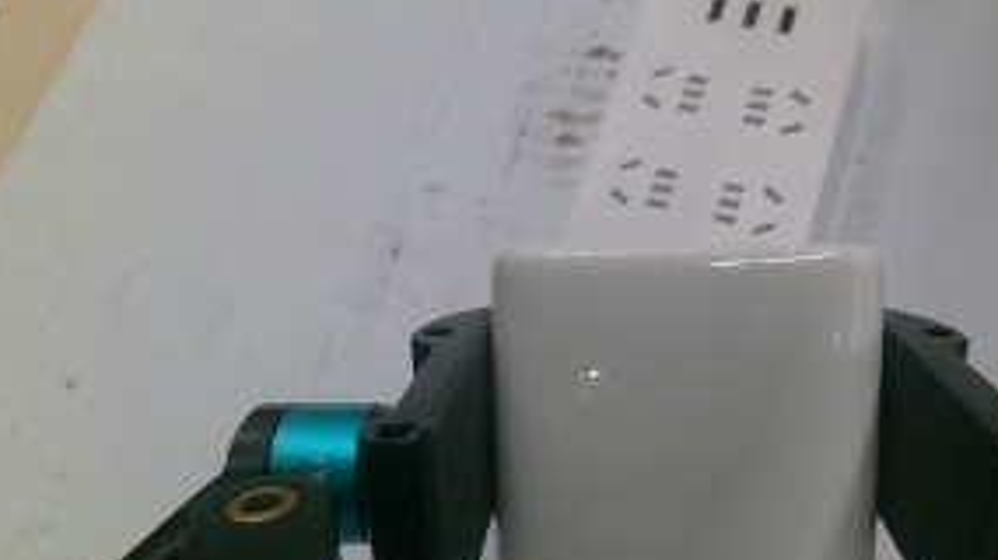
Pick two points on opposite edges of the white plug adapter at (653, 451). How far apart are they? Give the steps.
Real size ≈ 4.6 cm
Edges: (499, 451), (873, 451)
Size in the image = 873 − 499 = 374 px
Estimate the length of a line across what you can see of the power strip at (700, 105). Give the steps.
Real size ≈ 8.3 cm
Edges: (619, 86), (833, 138)
Size in the image = √((833 − 619)² + (138 − 86)²) = 220 px
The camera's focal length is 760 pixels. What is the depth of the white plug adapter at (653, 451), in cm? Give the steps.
Depth = focal length × real size / size in the image = 760 × 4.6 / 374 = 9.3 cm
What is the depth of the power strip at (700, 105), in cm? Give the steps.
Depth = focal length × real size / size in the image = 760 × 8.3 / 220 = 28.7 cm
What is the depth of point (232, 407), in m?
0.30
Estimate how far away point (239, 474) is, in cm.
8.3
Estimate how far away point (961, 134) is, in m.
0.30
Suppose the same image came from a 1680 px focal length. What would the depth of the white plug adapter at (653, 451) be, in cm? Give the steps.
Depth = focal length × real size / size in the image = 1680 × 4.6 / 374 = 20.7 cm
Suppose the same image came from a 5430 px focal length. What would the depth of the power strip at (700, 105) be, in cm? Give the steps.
Depth = focal length × real size / size in the image = 5430 × 8.3 / 220 = 204.9 cm
